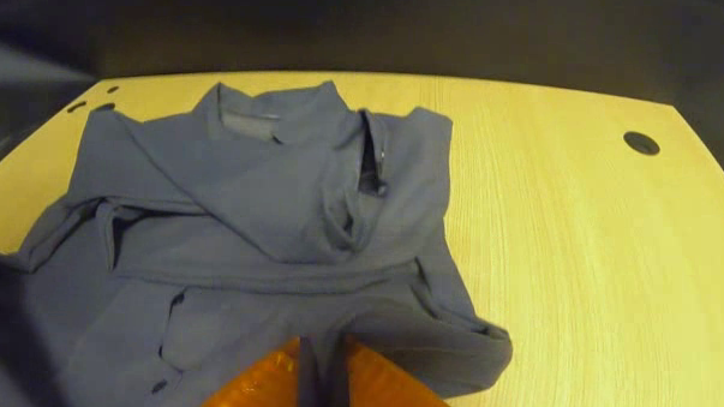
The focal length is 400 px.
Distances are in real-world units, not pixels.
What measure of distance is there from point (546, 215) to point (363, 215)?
0.593 feet

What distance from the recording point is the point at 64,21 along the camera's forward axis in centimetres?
45.3

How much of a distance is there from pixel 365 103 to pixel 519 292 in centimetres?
33.9

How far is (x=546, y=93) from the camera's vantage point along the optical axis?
51.5cm

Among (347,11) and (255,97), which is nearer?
(347,11)

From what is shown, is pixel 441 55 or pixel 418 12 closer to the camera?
pixel 418 12

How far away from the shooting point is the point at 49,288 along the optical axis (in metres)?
0.255

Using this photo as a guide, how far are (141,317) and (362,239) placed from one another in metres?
0.184

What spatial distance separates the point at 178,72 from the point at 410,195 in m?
0.526

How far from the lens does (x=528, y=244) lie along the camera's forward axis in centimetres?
31.4

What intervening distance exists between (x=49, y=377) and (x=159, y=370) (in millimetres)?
91

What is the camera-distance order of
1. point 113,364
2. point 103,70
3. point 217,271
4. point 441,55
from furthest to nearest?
point 103,70 → point 441,55 → point 217,271 → point 113,364

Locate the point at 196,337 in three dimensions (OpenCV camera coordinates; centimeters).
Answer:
(-11.5, 11.2, 24.2)

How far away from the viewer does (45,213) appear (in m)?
0.292

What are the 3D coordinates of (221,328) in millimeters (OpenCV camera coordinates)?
(-98, 104, 251)

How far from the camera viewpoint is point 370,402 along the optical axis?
9.5cm

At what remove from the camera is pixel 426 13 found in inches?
17.26

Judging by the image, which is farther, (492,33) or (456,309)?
(492,33)

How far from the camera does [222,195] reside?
1.080 feet

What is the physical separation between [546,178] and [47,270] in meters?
0.514

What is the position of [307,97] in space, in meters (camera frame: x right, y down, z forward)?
(-0.070, -0.159, 0.491)

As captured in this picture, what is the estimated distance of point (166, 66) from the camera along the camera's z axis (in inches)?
22.73

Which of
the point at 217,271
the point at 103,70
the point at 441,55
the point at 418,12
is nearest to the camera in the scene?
the point at 217,271
